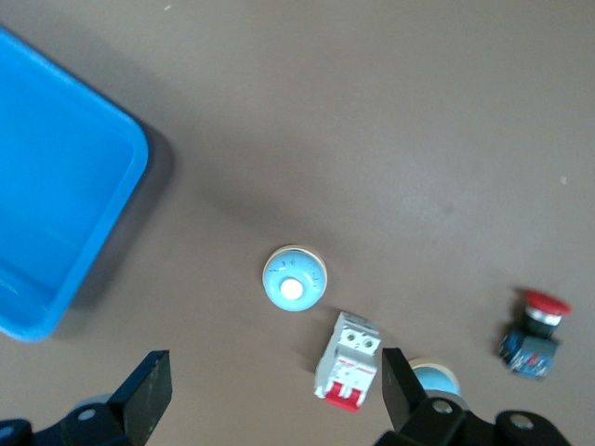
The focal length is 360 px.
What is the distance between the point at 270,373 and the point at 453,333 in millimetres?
199

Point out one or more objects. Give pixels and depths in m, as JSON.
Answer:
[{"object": "breaker", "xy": [350, 361], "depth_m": 0.314}]

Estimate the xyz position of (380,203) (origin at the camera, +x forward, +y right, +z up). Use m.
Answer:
(0.353, 0.079, 0.021)

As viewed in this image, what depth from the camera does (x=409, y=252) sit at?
359mm

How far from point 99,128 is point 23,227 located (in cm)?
13.8

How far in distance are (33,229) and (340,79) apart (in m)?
0.352

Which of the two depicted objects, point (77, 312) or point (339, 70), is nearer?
point (339, 70)

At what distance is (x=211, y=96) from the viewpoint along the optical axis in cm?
34.7

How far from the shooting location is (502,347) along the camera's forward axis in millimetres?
364

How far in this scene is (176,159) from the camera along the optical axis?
14.15 inches

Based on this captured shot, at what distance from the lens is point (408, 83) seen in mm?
333

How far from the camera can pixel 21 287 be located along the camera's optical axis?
38.9cm

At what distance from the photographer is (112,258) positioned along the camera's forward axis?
38.1cm

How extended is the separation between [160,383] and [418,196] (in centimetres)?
28.5

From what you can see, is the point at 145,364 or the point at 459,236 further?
the point at 459,236

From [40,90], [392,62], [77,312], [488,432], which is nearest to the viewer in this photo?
[488,432]

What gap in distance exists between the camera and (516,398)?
1.238ft

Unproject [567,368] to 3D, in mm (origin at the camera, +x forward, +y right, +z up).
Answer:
(368, 276, -149)
